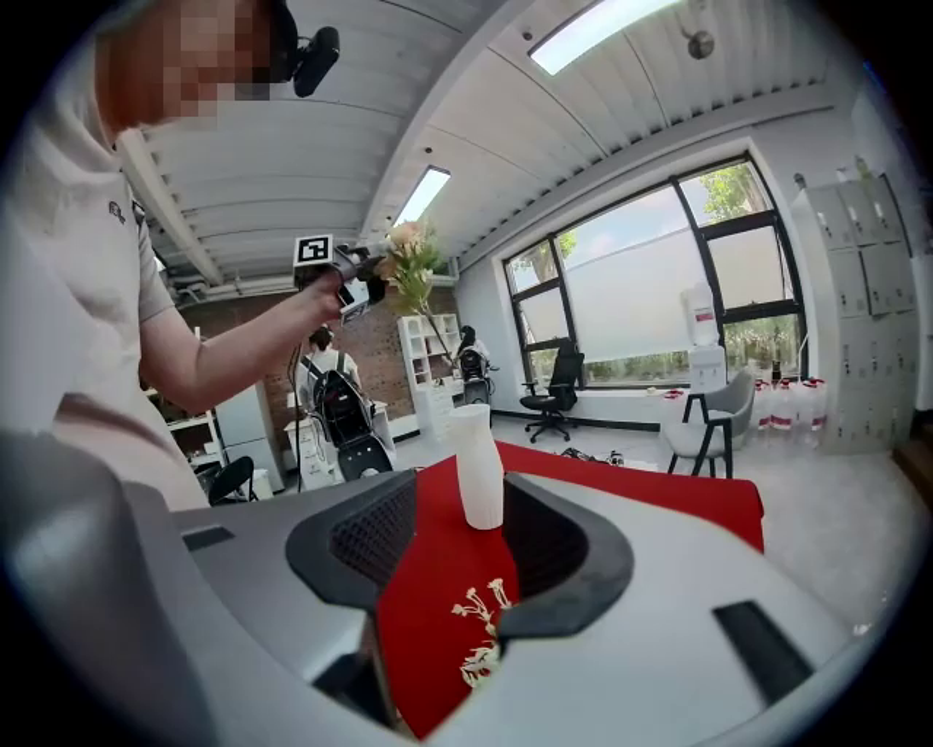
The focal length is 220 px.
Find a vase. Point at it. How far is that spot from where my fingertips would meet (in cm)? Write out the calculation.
Where the fingertips would meet: at (448, 471), depth ≈ 10.7 cm
Vase: at (475, 469), depth ≈ 37.0 cm
Ahead = object depth - fingertip depth = 37.0 - 10.7 = 26.3 cm
Right of the fingertips ≈ 3.1 cm
Down from the fingertips ≈ 12.6 cm
Distance = sqrt(ahead^2 + right^2 + down^2) = sqrt(26.3^2 + 3.1^2 + 12.6^2) = 29.3 cm
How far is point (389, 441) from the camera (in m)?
2.759
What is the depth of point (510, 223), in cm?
275.5
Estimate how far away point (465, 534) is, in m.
0.370
